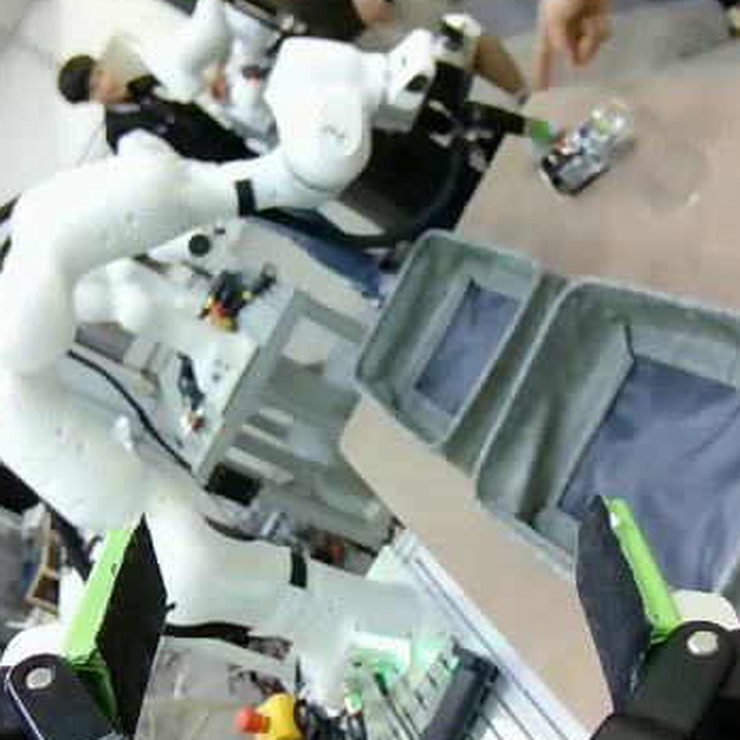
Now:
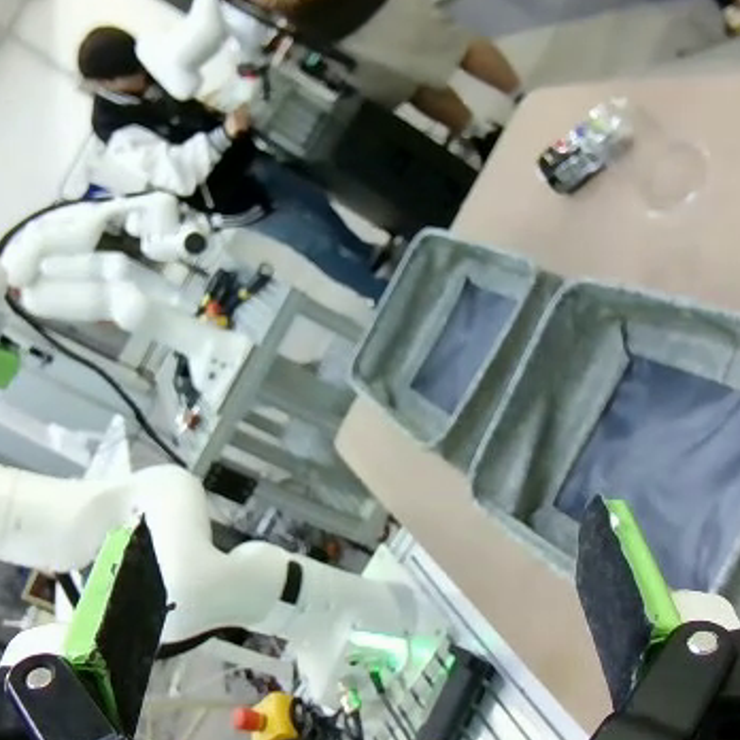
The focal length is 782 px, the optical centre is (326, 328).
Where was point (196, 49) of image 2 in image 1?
[200, 52]
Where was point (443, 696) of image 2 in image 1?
[447, 697]
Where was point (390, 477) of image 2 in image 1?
[393, 479]
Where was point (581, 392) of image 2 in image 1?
[585, 393]
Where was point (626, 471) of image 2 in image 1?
[629, 472]
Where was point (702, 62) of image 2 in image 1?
[706, 64]
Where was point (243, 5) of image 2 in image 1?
[247, 7]
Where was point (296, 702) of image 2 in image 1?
[300, 704]
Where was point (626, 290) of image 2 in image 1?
[630, 290]
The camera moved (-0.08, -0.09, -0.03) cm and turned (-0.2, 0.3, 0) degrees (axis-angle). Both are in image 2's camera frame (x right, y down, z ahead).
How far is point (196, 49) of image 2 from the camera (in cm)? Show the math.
Same point in image 1: (200, 52)
Lens distortion: too large to triangulate
Estimated depth ~ 202.8 cm
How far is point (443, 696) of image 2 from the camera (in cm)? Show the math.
Same point in image 1: (447, 697)
Lens distortion: too large to triangulate
Estimated depth ~ 82.4 cm
